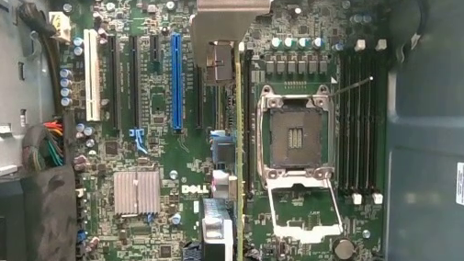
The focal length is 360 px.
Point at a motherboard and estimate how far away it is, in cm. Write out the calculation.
Pixel: (154, 149)
Edge pixels: (76, 123), (383, 119)
Size in the image = sqrt((383 - 76)^2 + (123 - 119)^2) = 307 px
True size ≈ 30.3 cm
Distance = focal length * true size / size in the image = 360 * 30.3 / 307 = 35.5 cm
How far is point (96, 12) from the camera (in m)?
0.342
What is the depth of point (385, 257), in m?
0.362
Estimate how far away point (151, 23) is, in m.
0.351
